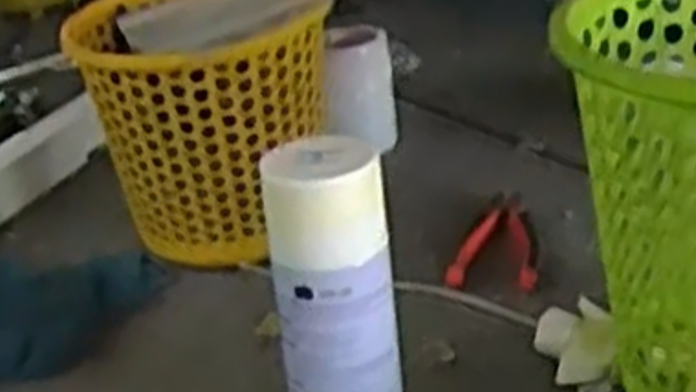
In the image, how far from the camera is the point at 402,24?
1.72m

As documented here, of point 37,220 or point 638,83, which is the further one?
point 37,220

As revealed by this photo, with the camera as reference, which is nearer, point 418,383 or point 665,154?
point 665,154

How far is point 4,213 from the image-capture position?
1214mm

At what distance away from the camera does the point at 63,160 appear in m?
1.29

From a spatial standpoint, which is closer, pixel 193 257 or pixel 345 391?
pixel 345 391

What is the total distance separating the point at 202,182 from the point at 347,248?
0.33 m

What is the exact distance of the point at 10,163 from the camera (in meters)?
1.24

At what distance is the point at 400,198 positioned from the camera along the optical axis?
3.693ft

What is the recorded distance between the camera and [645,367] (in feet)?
2.56

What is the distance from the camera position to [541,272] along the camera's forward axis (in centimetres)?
101.8

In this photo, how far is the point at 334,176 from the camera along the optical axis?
0.70 m

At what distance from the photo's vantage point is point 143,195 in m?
1.05

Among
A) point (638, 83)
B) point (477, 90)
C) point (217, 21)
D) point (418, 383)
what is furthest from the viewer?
point (477, 90)

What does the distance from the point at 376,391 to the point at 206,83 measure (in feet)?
1.02

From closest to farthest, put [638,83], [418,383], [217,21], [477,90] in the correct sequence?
[638,83]
[418,383]
[217,21]
[477,90]

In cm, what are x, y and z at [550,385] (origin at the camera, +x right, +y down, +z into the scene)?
(13.4, 12.6, 87.9)

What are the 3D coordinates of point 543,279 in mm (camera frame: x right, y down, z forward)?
(148, 63, 1007)

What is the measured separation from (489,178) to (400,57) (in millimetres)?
174

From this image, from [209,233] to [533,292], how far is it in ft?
0.86

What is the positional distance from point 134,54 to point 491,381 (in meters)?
0.37

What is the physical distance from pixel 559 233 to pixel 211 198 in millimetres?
281

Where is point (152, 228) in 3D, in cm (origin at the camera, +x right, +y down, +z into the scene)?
(-15.9, 2.6, 107.4)
